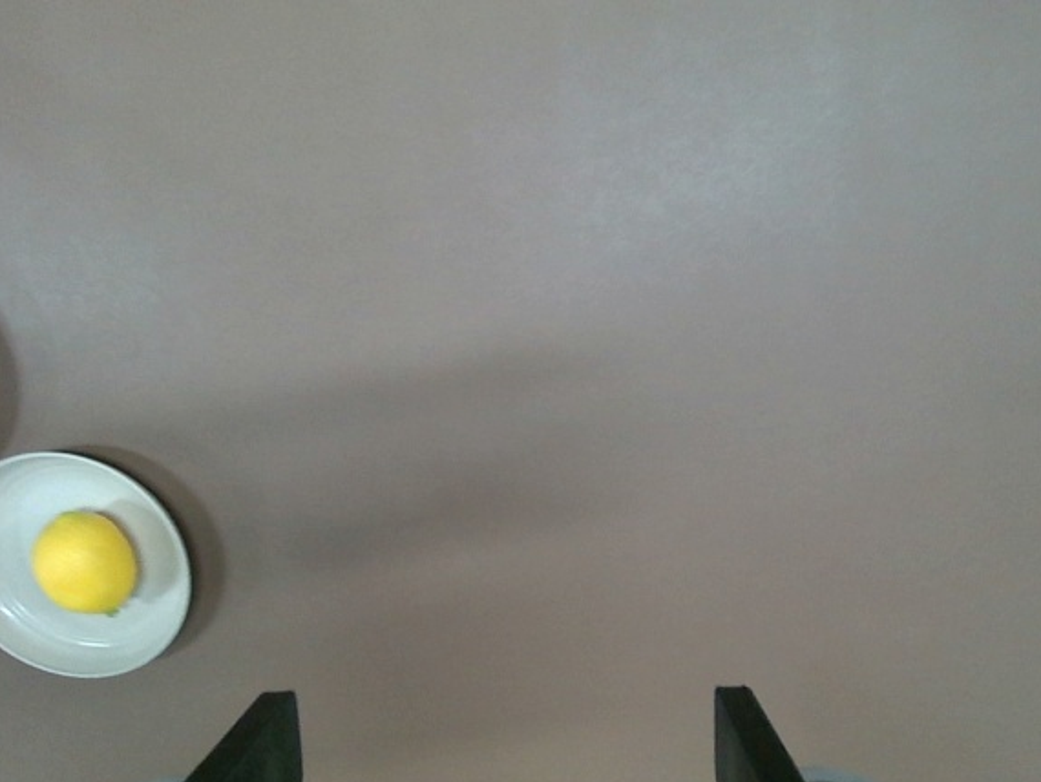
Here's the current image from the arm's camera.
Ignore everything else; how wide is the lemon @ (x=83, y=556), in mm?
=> 79 mm
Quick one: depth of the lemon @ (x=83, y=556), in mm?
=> 523 mm
